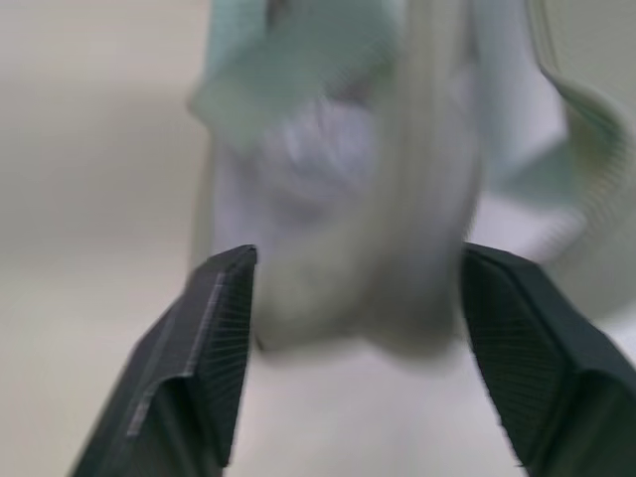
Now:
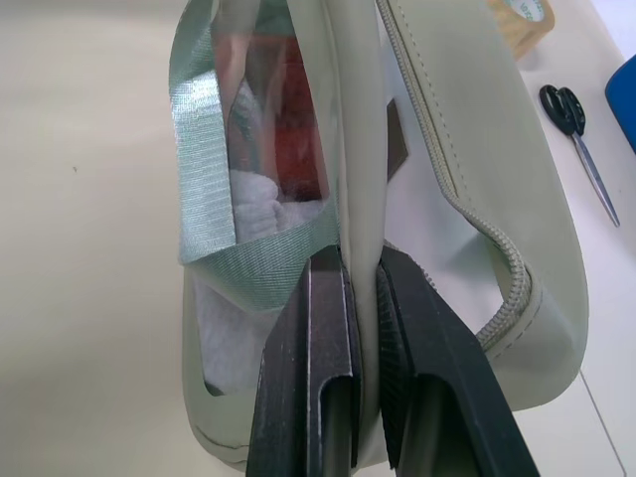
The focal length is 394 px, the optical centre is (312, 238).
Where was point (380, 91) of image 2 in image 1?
moved
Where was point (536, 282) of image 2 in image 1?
moved
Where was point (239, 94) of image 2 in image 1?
out of view
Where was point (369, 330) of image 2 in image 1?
moved
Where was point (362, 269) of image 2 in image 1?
moved
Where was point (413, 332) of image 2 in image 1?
on the gripper
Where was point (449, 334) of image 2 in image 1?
on the gripper
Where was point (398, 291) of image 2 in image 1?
on the gripper
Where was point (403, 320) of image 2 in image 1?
on the gripper
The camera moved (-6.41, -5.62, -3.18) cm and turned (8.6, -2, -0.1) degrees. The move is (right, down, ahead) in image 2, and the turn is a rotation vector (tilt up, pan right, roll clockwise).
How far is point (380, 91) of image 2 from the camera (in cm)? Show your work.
Match in image 1: it moved, so can't triangulate
Depth by eye ≈ 8.4 cm
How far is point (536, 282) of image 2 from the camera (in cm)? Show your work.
Match in image 1: it moved, so can't triangulate
Depth by eye ≈ 8.3 cm
